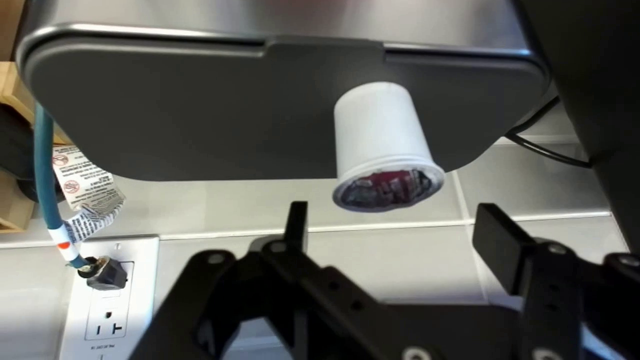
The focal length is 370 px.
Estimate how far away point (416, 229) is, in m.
0.396
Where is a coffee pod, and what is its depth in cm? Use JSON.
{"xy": [379, 128], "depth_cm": 14.8}
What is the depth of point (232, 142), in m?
0.193
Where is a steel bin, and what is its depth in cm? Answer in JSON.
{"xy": [200, 114], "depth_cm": 16.8}
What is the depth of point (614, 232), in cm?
42.3
